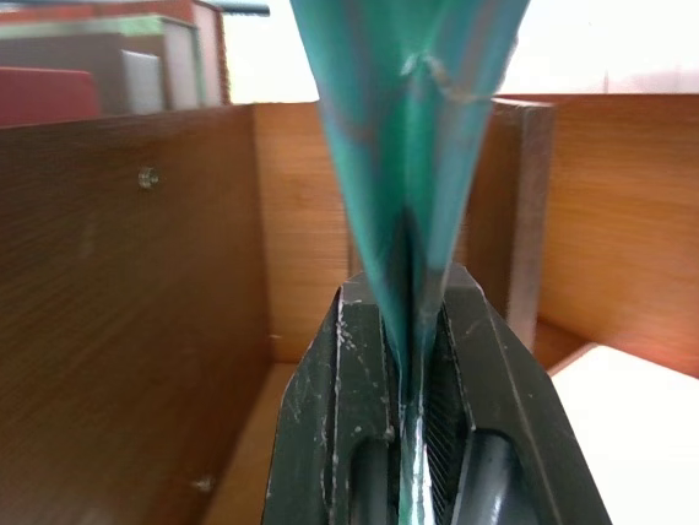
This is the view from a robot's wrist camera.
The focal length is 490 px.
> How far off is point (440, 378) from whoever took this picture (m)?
0.067m
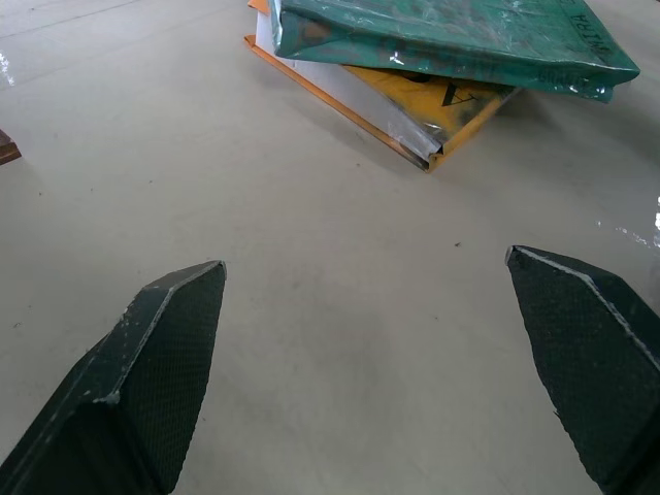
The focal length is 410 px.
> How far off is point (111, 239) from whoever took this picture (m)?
0.150m
